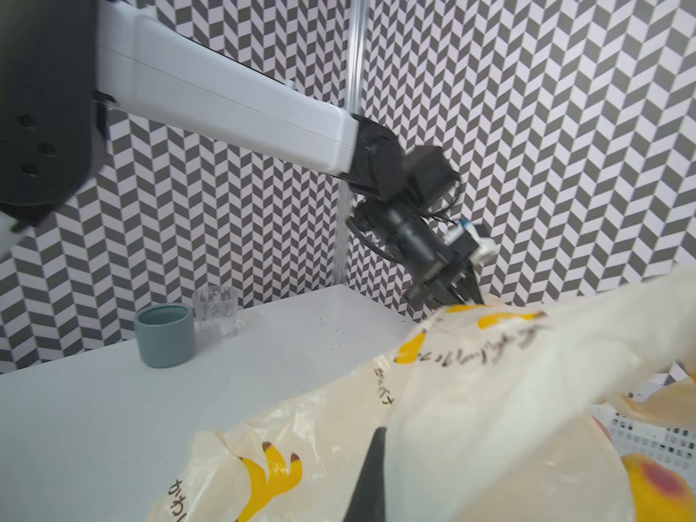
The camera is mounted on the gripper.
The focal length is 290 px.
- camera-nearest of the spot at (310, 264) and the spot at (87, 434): spot at (87, 434)
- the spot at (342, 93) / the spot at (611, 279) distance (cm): 69.3
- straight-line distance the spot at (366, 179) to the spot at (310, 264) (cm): 54.8
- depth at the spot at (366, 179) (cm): 31.6
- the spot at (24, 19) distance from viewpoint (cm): 16.5
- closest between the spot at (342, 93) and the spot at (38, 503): spot at (38, 503)
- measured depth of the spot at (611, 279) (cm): 43.7
